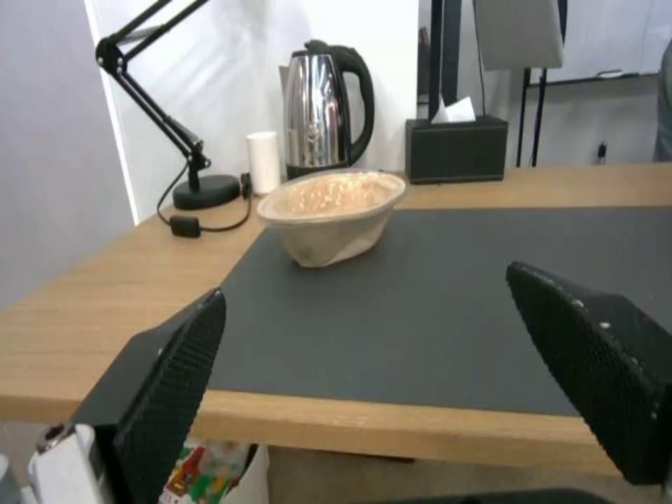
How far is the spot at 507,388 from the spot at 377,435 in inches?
4.0
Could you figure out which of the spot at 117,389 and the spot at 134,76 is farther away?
spot at 134,76
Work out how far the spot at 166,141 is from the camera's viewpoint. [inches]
37.2
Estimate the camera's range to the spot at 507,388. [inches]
9.7
